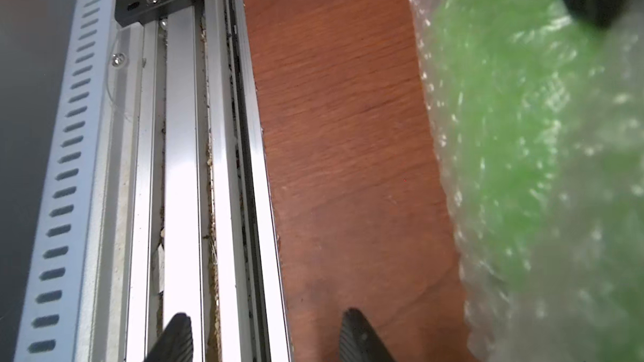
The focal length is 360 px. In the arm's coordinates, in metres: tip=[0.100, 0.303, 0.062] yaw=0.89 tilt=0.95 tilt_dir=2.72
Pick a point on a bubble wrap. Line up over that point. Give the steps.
Bubble wrap: at (620, 143)
Going straight down, the gripper lands at: (318, 327)
Offset right in the image ~ 0.076 m
Offset up in the image ~ 0.030 m
Image right, in the arm's axes = (cos(yaw), sin(yaw)) = (cos(0.89), sin(0.89)) = (0.629, 0.777)
Image up, in the arm's axes = (-sin(yaw), cos(yaw)) = (-0.777, 0.629)
Move = offset right * image right + offset up * image up = 0.076 * (0.629, 0.777) + 0.030 * (-0.777, 0.629) = (0.024, 0.078) m
Target = tip + move = (0.100, 0.303) + (0.024, 0.078) = (0.124, 0.381) m
Distance to move = sqrt(0.024**2 + 0.078**2) = 0.082 m
Lined up to begin with (within 0.02 m)? 0.082 >= 0.02, so no
